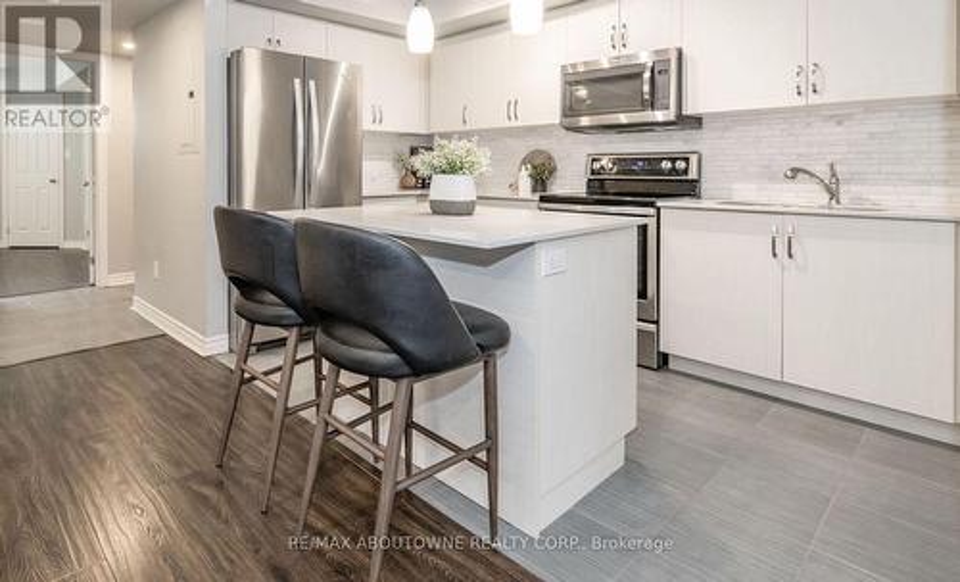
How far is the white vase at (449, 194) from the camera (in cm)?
236.7
